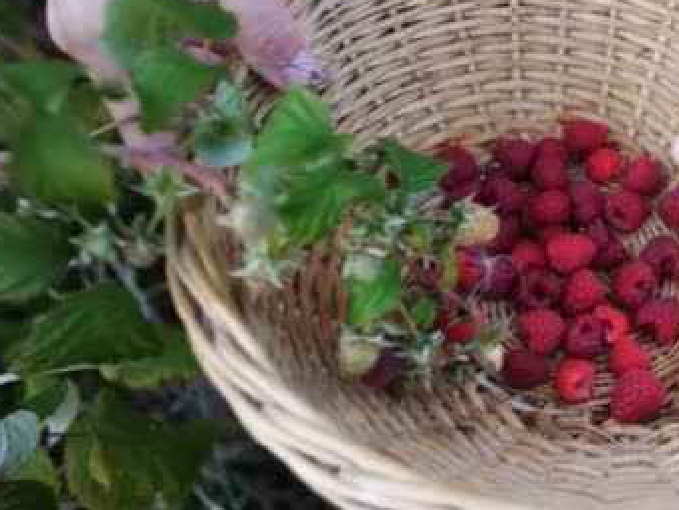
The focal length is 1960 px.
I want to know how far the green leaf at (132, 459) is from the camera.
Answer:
0.898 metres
